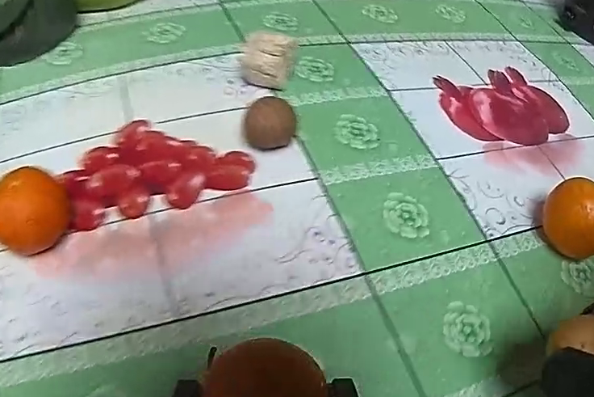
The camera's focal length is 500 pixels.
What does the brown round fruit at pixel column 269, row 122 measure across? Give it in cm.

2.2 cm

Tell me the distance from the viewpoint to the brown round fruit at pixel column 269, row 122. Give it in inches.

Roughly 7.5 in.

